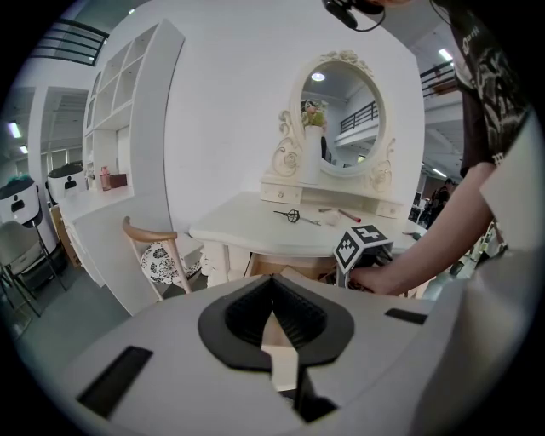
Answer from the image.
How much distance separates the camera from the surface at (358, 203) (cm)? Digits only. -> 60.6
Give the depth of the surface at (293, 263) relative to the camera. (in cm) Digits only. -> 37.3
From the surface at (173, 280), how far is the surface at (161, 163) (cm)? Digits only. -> 69.3
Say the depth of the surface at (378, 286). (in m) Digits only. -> 0.155
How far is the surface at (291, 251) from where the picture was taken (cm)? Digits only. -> 25.9
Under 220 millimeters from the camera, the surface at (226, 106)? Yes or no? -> no
